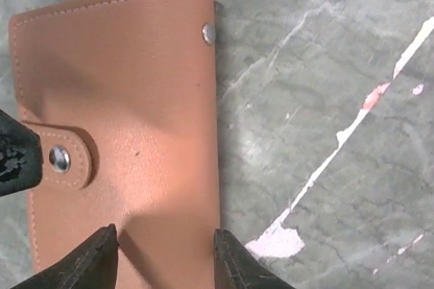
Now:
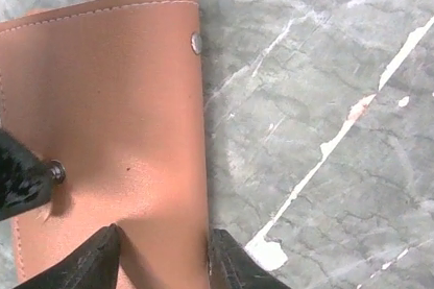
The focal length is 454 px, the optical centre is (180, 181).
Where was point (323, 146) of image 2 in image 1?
[339, 134]
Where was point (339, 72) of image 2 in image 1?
[354, 62]
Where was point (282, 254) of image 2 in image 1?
[299, 240]
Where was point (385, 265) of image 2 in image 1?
[401, 250]
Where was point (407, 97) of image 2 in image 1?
[421, 85]
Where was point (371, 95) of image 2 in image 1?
[386, 83]
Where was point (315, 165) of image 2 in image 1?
[331, 153]
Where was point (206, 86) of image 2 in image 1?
[222, 77]
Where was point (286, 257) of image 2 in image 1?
[303, 243]
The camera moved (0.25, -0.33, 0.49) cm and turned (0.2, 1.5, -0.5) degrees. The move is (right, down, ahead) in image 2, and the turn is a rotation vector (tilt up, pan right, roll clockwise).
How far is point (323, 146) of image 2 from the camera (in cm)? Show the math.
In image 1: (339, 134)
Lens distortion: small
With the camera's turn undone = (339, 134) rotated by (-0.2, -1.5, 0.5) degrees = (326, 137)
Parallax in y = 137 - 146 = -9 px, too small to triangulate
Depth by eye ≈ 14.2 cm
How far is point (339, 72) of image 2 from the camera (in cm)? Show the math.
In image 1: (354, 62)
Lens distortion: small
With the camera's turn undone = (354, 62) rotated by (-0.2, -1.5, 0.5) degrees = (341, 66)
Parallax in y = 66 - 72 = -6 px, too small to triangulate
Depth by eye ≈ 13.7 cm
